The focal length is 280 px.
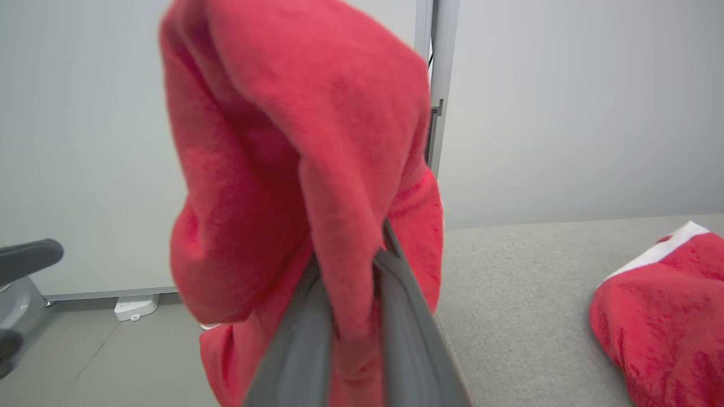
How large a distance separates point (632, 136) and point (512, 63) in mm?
391

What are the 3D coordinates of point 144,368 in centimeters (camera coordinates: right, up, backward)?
(-46.6, -36.0, -57.5)

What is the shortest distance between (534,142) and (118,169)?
88.7 cm

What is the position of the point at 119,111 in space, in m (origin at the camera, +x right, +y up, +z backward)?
(-0.442, 0.168, -0.491)

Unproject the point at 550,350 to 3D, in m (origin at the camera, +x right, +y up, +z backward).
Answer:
(0.158, -0.123, -0.222)

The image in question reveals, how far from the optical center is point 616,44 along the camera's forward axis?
0.533 metres

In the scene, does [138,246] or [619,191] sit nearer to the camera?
[138,246]

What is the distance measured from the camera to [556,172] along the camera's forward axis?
663 mm

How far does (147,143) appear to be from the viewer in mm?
524

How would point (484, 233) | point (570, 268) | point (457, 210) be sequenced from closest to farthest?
1. point (570, 268)
2. point (484, 233)
3. point (457, 210)

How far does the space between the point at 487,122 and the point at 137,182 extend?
2.438 ft

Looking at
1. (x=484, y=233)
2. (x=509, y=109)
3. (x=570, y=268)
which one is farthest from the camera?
(x=509, y=109)

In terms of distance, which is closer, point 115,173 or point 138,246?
point 115,173

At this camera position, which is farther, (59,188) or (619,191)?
(619,191)

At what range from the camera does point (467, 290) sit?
0.982ft

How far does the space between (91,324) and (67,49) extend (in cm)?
65.1

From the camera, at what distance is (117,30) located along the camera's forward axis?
0.436m

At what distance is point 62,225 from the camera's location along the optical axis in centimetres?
57.5

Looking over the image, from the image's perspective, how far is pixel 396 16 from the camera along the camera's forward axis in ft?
1.570

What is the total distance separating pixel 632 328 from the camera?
193 millimetres

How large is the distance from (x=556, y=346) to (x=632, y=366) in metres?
0.052

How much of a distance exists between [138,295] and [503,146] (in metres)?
0.959

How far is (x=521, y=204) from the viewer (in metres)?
0.697
